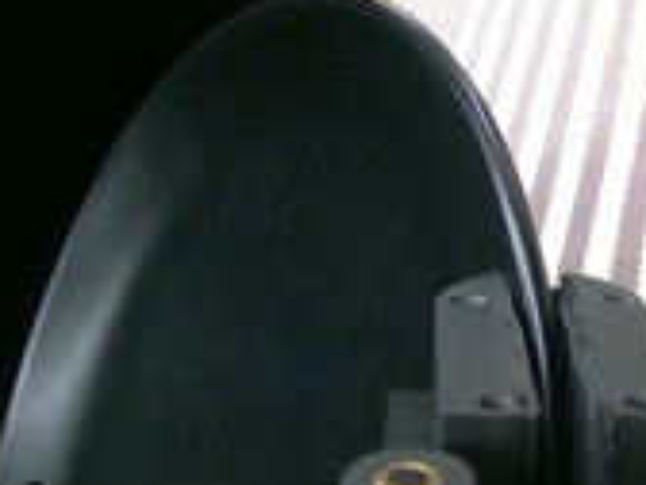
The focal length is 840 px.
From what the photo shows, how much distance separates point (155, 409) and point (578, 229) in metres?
0.148

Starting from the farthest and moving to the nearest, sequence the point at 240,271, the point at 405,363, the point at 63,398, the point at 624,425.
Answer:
the point at 63,398
the point at 240,271
the point at 405,363
the point at 624,425

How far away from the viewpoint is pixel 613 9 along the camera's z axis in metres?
0.337

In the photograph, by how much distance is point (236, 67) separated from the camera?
0.725 ft

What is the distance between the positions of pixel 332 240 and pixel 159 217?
76mm

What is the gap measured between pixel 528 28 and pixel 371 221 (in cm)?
23.8

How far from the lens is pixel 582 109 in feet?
1.032

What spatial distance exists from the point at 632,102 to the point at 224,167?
155 mm

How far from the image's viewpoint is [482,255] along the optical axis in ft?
0.445

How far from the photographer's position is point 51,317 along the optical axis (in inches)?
10.66

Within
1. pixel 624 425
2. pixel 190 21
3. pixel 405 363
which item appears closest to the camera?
pixel 624 425

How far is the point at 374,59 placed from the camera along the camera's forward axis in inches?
6.98

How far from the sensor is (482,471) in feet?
0.249

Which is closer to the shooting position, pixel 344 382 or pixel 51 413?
pixel 344 382

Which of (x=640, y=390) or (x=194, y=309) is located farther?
(x=194, y=309)

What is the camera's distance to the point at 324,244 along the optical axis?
0.633 feet

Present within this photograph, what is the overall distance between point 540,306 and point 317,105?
10.9cm

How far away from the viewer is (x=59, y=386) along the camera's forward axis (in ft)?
0.857

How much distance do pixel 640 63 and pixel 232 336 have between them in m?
0.190

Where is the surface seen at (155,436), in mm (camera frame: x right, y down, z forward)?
(-43, 52, 228)

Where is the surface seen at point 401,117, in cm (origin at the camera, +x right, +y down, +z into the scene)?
(1.6, -2.5, 16.9)

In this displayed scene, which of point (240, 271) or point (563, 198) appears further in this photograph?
point (563, 198)

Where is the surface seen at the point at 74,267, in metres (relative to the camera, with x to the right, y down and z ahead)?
(-0.074, 0.008, 0.270)
